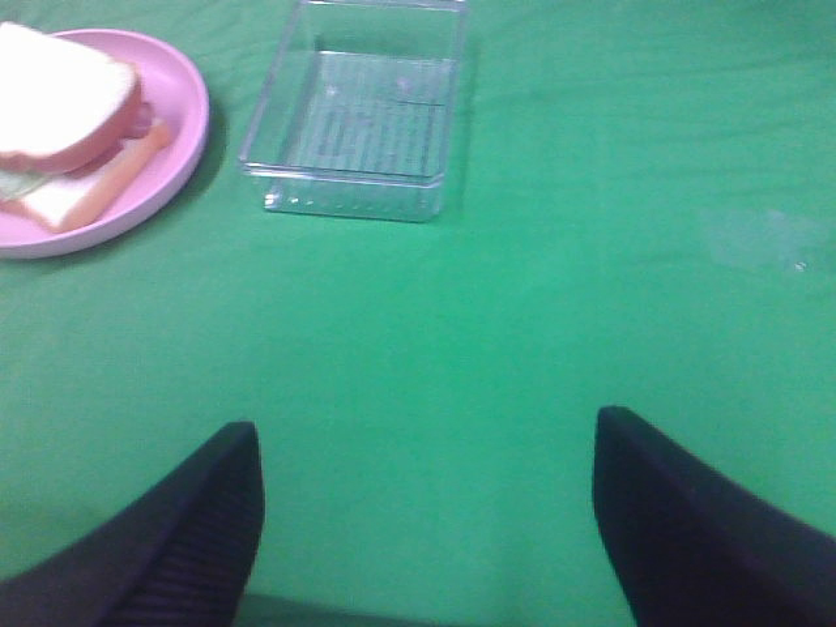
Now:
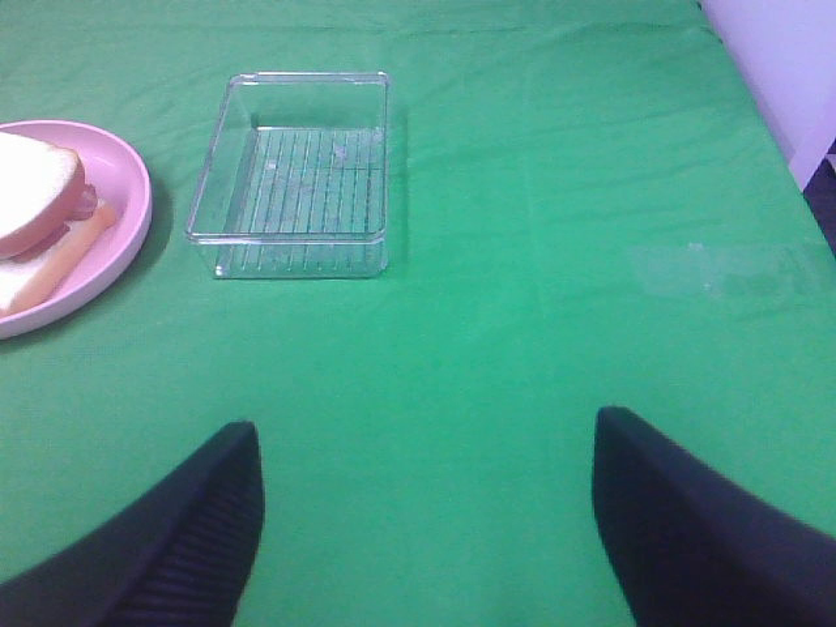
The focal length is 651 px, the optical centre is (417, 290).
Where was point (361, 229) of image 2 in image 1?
[416, 170]
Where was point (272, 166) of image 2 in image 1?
[332, 94]
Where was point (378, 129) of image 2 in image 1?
[446, 62]
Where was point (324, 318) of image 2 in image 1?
[370, 261]
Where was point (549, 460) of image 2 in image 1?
[587, 433]
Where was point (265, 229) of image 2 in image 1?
[319, 163]
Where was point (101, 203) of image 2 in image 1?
[157, 121]
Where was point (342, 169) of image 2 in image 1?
[405, 102]
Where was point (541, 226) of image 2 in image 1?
[610, 182]
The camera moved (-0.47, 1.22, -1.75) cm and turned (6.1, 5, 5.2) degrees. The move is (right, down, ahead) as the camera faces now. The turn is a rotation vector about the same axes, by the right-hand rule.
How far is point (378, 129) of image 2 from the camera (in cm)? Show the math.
In image 1: (446, 62)
Lens distortion: small
Without the rotation = (446, 62) rotated by (-6.1, -5, -5.2) degrees = (372, 138)
Shift in y = 138 - 129 = 9 px, too small to triangulate
Depth ≈ 56.7 cm
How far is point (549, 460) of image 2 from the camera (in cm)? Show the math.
In image 1: (587, 433)
Lens distortion: small
Without the rotation = (587, 433) rotated by (-6.1, -5, -5.2) degrees = (547, 490)
Shift in y = 490 - 460 = 30 px
Pixels from centre = 490 - 290 = 200 px
Depth = (focal length * move down - pixels from centre * move ahead) / shift = (651 * 1.22 - 200 * (-1.75)) / 30 = (794.22 - (-350)) / 30 = 1144.22 / 30 = 38.1 cm
